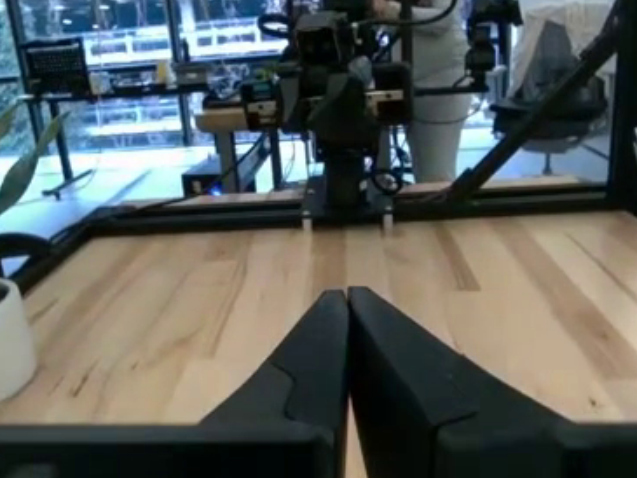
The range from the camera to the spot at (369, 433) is 8.8 cm.
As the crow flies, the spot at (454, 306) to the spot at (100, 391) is 31.4 cm.
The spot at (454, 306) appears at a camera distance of 53.0 cm.
